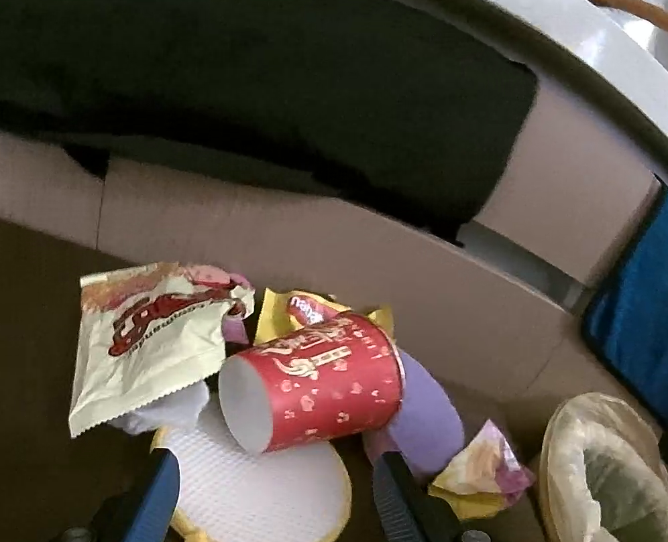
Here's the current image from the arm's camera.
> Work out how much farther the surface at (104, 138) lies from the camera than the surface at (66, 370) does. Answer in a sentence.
The camera's distance to the surface at (104, 138) is greater than its distance to the surface at (66, 370) by 0.069 metres.
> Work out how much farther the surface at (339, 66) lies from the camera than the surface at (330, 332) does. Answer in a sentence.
The camera's distance to the surface at (339, 66) is greater than its distance to the surface at (330, 332) by 0.039 metres.
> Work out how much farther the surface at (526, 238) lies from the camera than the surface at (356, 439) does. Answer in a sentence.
The camera's distance to the surface at (526, 238) is greater than its distance to the surface at (356, 439) by 0.065 metres.
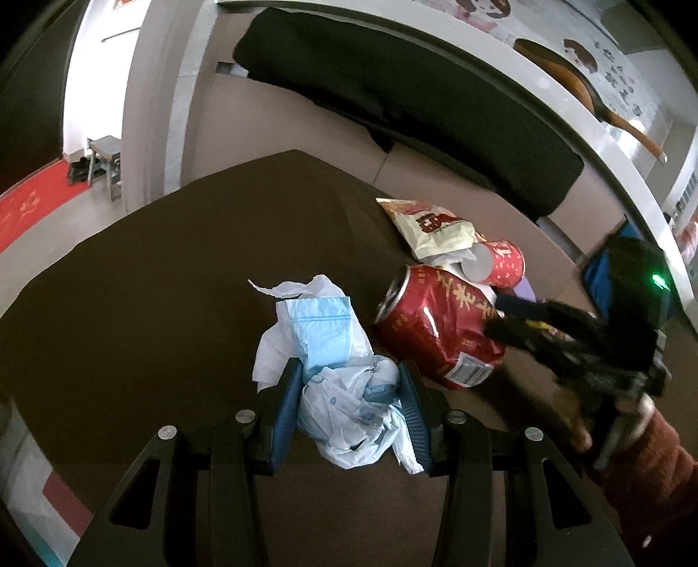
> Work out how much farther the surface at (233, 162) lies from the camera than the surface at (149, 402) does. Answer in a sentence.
The camera's distance to the surface at (233, 162) is greater than its distance to the surface at (149, 402) by 0.402 metres.
